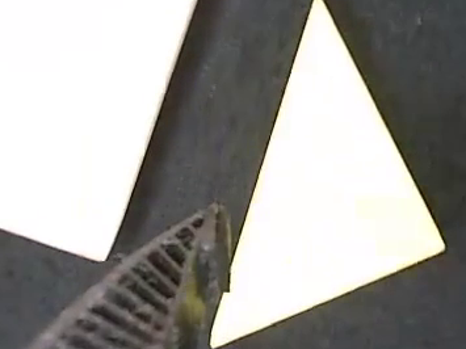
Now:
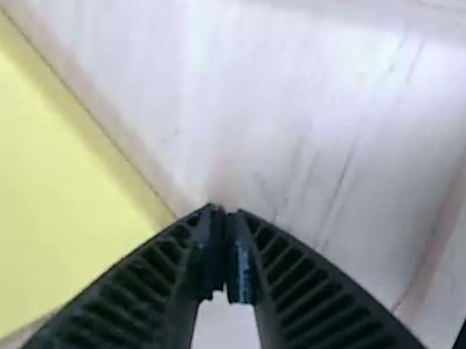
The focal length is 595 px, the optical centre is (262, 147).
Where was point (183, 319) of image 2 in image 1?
on the gripper
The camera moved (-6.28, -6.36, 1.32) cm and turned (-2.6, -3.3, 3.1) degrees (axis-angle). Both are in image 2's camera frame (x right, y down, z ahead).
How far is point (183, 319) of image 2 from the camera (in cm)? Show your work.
In image 1: it moves with the camera, so can't triangulate
Depth ~ 10.6 cm
